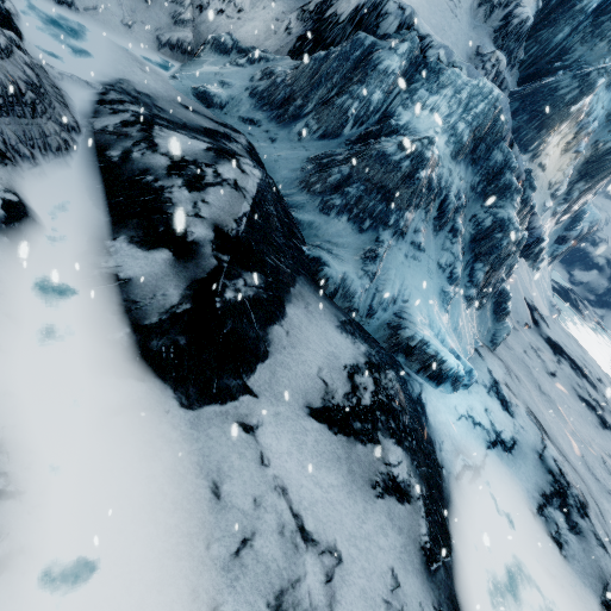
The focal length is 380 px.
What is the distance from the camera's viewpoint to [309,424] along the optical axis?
18.0 ft

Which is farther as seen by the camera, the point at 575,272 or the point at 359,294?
the point at 575,272

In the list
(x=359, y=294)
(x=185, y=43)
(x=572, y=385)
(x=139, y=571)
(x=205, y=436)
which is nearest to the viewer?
(x=139, y=571)

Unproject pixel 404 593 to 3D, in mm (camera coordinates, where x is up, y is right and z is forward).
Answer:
(-3638, 1233, 4865)

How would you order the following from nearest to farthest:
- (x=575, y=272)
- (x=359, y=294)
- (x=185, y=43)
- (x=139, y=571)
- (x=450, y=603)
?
(x=139, y=571) < (x=450, y=603) < (x=359, y=294) < (x=185, y=43) < (x=575, y=272)

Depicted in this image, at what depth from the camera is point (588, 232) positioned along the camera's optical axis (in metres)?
29.4

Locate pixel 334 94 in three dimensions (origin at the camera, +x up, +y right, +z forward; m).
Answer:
(6.07, 0.79, 11.07)

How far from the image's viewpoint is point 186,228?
595 cm

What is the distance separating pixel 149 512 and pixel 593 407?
61.8 ft

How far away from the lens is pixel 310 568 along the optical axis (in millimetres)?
4279

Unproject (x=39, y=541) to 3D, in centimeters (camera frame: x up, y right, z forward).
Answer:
(-212, -239, 329)

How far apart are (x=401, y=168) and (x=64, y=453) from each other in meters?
8.95

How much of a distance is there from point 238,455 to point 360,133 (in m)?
9.58

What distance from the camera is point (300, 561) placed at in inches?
168

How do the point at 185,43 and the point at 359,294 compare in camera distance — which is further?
the point at 185,43

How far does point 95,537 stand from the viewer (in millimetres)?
3555

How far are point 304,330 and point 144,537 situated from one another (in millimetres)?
3717

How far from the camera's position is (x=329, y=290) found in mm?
8188

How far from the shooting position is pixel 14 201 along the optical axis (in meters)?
4.81

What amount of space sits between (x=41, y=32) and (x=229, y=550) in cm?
1062

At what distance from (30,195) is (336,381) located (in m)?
5.35

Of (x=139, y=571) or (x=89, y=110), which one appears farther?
(x=89, y=110)

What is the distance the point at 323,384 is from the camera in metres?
6.01
